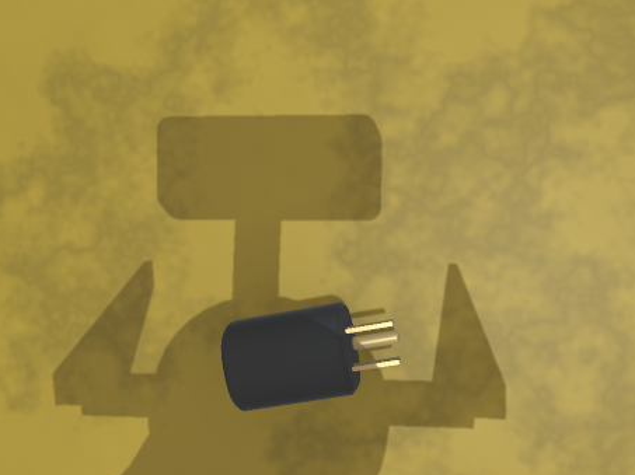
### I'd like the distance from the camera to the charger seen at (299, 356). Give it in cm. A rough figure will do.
About 21 centimeters from the camera.

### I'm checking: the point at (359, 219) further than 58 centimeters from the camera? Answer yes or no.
no

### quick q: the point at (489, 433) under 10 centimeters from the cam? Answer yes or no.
no

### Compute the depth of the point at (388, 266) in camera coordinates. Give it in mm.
Somewhere near 239 millimeters.

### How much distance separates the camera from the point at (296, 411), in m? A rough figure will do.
Maybe 0.24 meters.

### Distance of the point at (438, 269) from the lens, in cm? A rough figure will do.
It's about 24 centimeters away.

